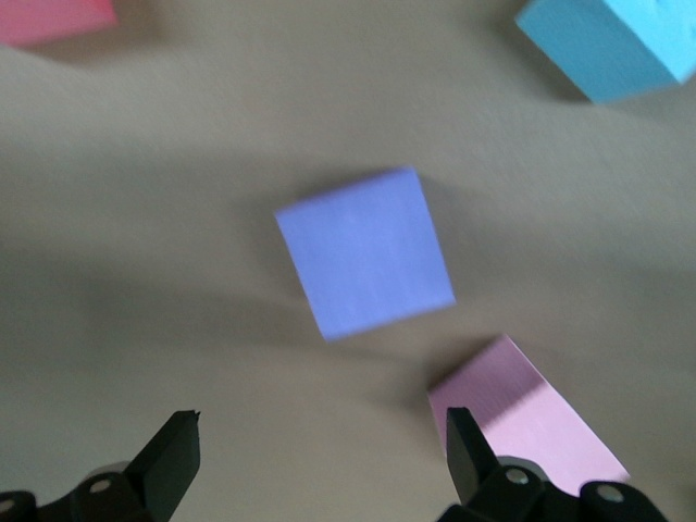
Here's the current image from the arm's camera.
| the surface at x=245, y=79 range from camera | 8.5 inches |
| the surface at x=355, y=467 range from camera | 10.5 inches |
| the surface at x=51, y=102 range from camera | 8.7 inches |
